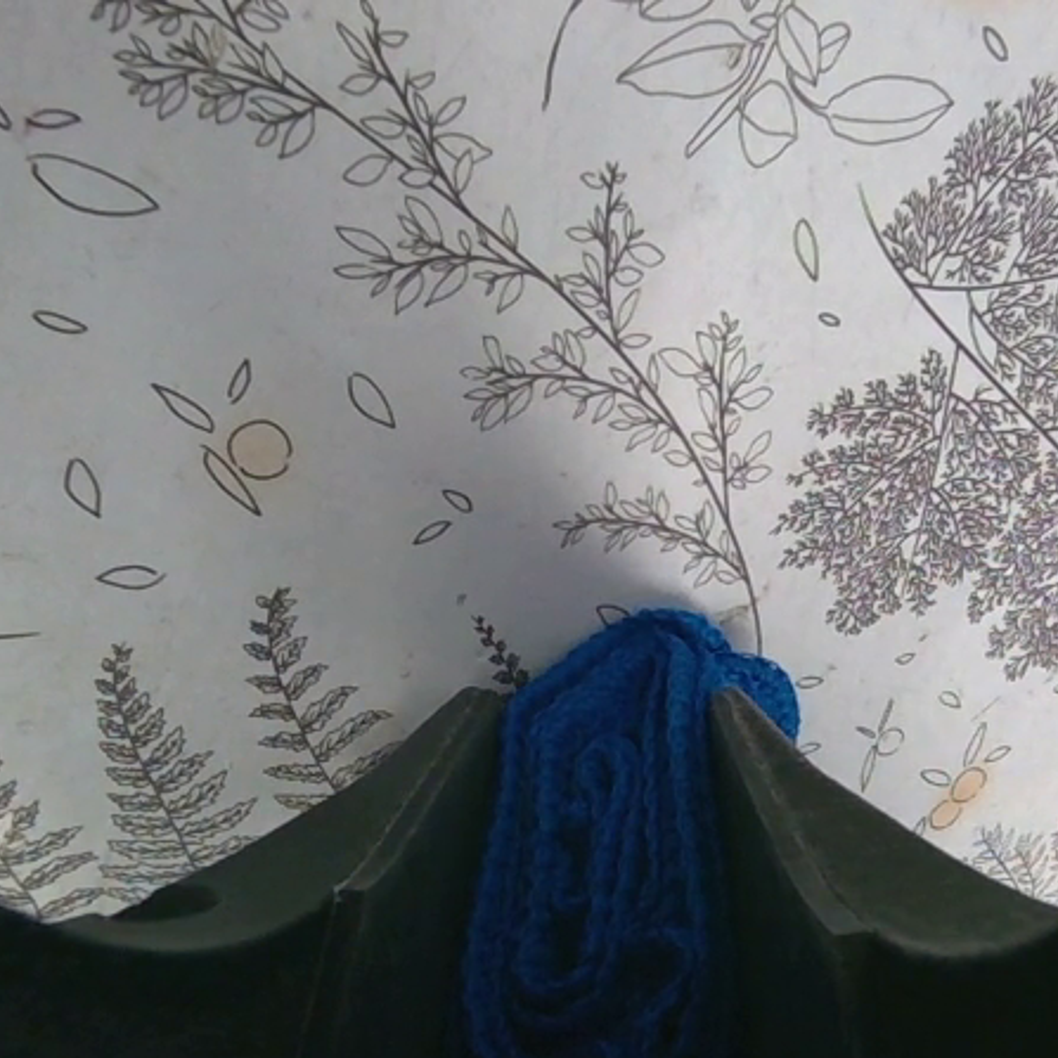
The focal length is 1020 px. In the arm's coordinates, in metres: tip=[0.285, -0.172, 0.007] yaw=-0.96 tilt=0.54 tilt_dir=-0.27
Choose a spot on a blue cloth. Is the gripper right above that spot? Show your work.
Blue cloth: at (592, 1035)
Spot straight below the gripper: (597, 711)
Gap right in the picture ≈ -0.018 m
Gap up in the picture ≈ -0.014 m
Picture right, in the arm's axes = (cos(yaw), sin(yaw)) = (cos(-0.96), sin(-0.96)) = (0.574, -0.819)
Picture up, in the arm's axes = (-sin(yaw), cos(yaw)) = (0.819, 0.574)
Move = gap right × picture right + gap up × picture up = -0.018 × (0.574, -0.819) + (-0.014) × (0.819, 0.574) = (-0.022, 0.007) m
Target = tip + move = (0.285, -0.172) + (-0.022, 0.007) = (0.263, -0.165) m
Length of the move = √((-0.022)² + 0.007²) = 0.023 m
Lined up (within 0.02 m)? 0.023 ≥ 0.02, so no
